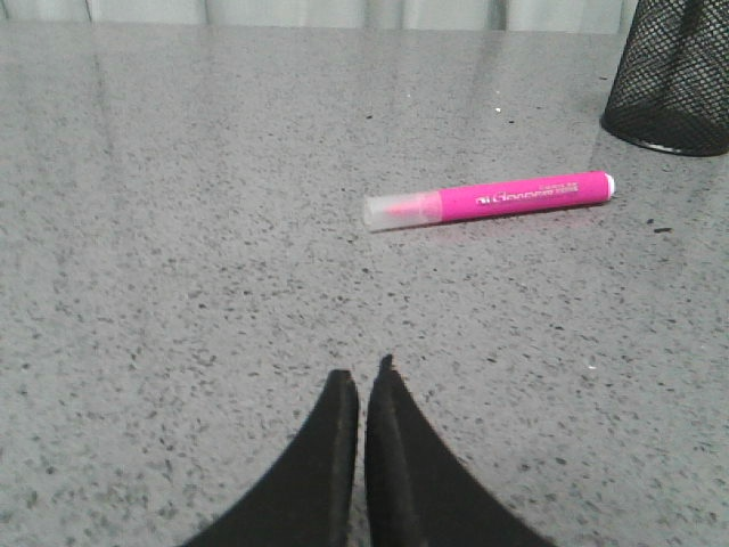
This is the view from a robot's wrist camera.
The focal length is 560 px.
Query: Straight-line distance, the surface at [153, 25] to the surface at [368, 143]?
A) 30.6 centimetres B) 67.3 centimetres
Result: A
Query: how far away is the surface at [153, 25] from the camera in this shot
A) 52.5 centimetres B) 31.6 centimetres
Result: A
Query: Where along the depth axis is the surface at [674, 357], counting from the camera?
A) 20.0 centimetres B) 39.2 centimetres C) 10.2 centimetres
Result: A
Query: Which would the camera see as farther away: the surface at [336, 479] or the surface at [368, 143]?
A) the surface at [336, 479] B) the surface at [368, 143]
Result: B
Query: depth check: the surface at [527, 305] vs the surface at [672, 251], which is farther
A) the surface at [527, 305] B) the surface at [672, 251]
Result: B
Query: Range to the surface at [594, 207]?
A) 28.9 centimetres B) 6.5 centimetres C) 3.1 centimetres D) 13.7 centimetres
Result: A
Query: how far is the surface at [672, 251] from the surface at [527, 305] in real life
A) 4.0 centimetres B) 1.9 centimetres C) 0.8 centimetres D) 8.8 centimetres
Result: D
